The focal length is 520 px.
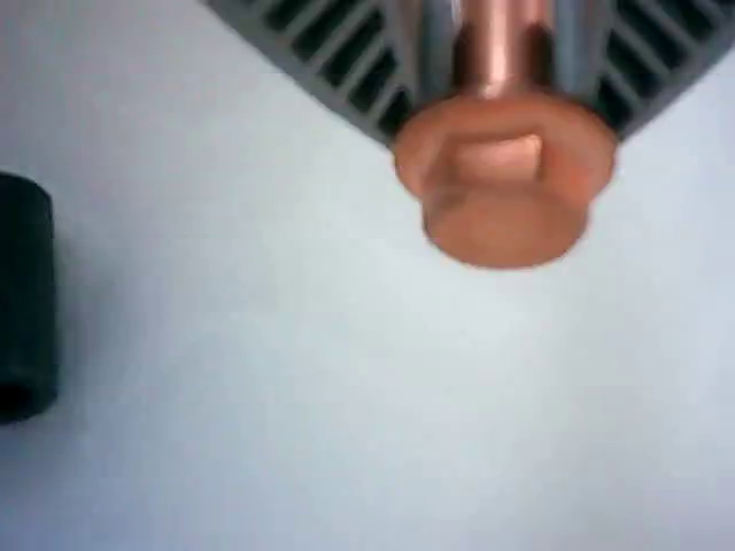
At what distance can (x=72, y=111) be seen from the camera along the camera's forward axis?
6.14 inches

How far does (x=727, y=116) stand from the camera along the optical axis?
14.6cm

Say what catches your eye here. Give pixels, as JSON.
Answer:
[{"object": "copper bolt", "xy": [502, 172]}]

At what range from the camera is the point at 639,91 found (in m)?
0.071
